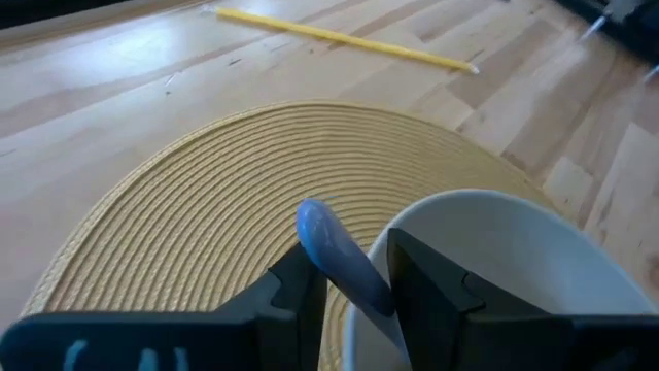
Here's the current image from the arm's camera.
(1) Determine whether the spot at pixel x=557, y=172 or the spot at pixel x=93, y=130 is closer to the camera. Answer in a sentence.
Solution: Of the spot at pixel x=557, y=172 and the spot at pixel x=93, y=130, the shallower in depth is the spot at pixel x=93, y=130.
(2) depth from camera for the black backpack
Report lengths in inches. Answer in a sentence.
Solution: There isn't a black backpack in this view.
